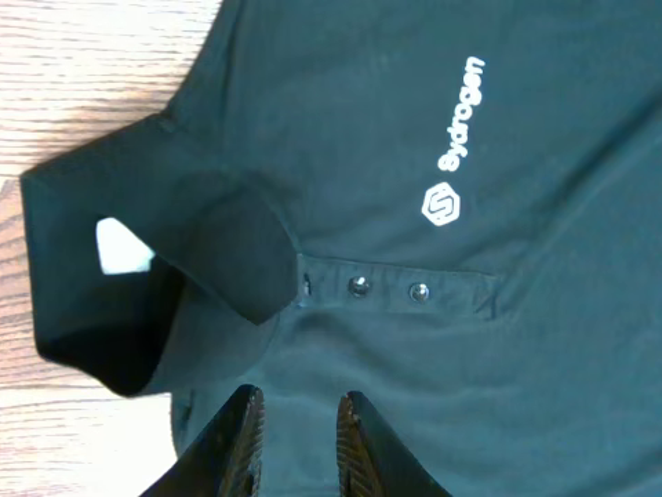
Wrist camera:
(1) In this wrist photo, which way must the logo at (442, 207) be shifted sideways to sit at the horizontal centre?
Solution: left
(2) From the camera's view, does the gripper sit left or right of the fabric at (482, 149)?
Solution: left
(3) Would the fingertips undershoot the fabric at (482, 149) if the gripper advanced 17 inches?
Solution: no
